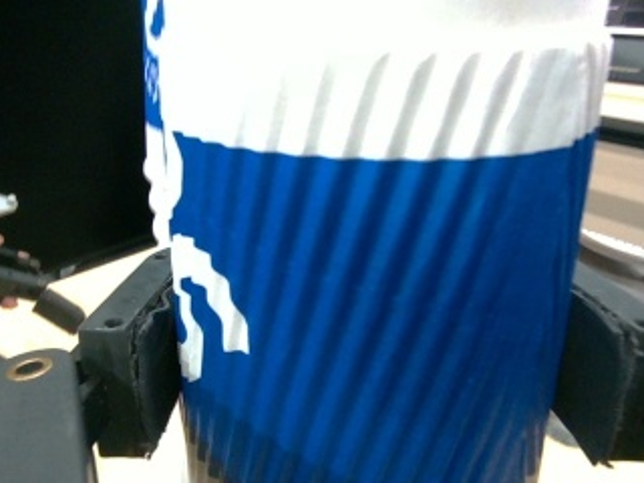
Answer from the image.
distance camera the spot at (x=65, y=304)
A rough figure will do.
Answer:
Measured from the camera, the spot at (x=65, y=304) is 355 millimetres away.
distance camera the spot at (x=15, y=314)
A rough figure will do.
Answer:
Measured from the camera, the spot at (x=15, y=314) is 507 millimetres away.
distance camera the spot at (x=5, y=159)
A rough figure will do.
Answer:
Measured from the camera, the spot at (x=5, y=159) is 1060 millimetres away.
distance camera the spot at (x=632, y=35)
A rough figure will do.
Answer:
Measured from the camera, the spot at (x=632, y=35) is 1529 millimetres away.
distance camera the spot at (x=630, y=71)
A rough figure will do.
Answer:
Measured from the camera, the spot at (x=630, y=71) is 1560 millimetres away.
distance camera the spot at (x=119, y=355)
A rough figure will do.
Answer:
Measured from the camera, the spot at (x=119, y=355) is 65 millimetres away.
